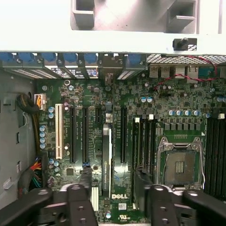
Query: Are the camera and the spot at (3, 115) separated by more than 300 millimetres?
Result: No.
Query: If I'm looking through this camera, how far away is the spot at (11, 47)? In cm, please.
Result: 13.9 centimetres from the camera.
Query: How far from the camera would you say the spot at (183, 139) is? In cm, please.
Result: The depth is 31.1 centimetres.
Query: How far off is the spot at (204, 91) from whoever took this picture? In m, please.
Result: Approximately 0.309 metres.
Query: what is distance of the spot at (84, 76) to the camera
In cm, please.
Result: About 25.8 centimetres.
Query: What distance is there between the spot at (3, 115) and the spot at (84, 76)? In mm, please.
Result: Somewhere around 115 millimetres.
